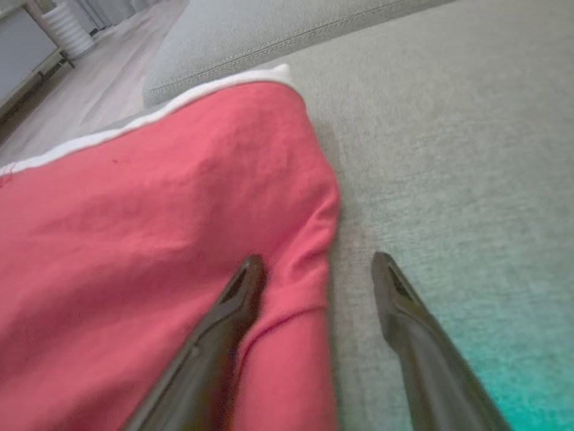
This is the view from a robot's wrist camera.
closer to camera (pixel (287, 351) vs the red garment located at (127, 227)): pixel (287, 351)
closer to camera (pixel (112, 267) vs pixel (371, 70)): pixel (112, 267)
closer to camera (pixel (247, 302) vs pixel (64, 118)): pixel (247, 302)
closer to camera (pixel (217, 264) vs pixel (3, 107)): pixel (217, 264)
